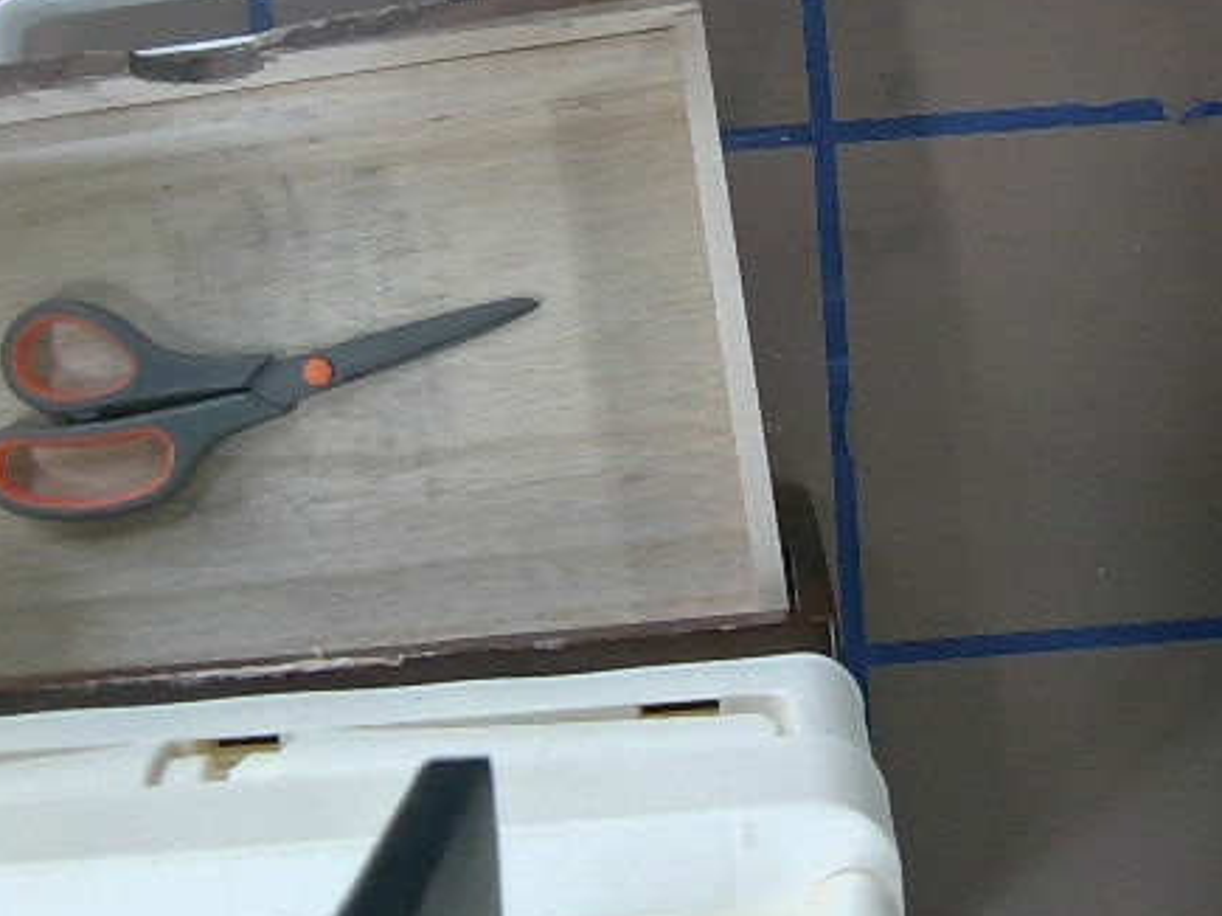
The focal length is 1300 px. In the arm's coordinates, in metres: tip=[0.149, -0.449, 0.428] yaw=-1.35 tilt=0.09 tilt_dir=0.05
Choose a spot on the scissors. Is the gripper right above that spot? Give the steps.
Scissors: pixel (141, 408)
Going straight down, the gripper lands at: (804, 421)
Error right in the picture: about -0.237 m
Error up in the picture: about 0.020 m
Picture right, in the arm's axes = (cos(yaw), sin(yaw)) = (cos(-1.35), sin(-1.35)) = (0.219, -0.976)
Picture up, in the arm's axes = (-sin(yaw), cos(yaw)) = (0.976, 0.219)
Move = error right * picture right + error up * picture up = -0.237 * (0.219, -0.976) + 0.020 * (0.976, 0.219) = (-0.032, 0.236) m
Target = tip + move = (0.149, -0.449) + (-0.032, 0.236) = (0.117, -0.213) m
Length of the move = sqrt((-0.032)^2 + 0.236^2) = 0.238 m
Lined up (within 0.02 m)? 0.238 >= 0.02, so no
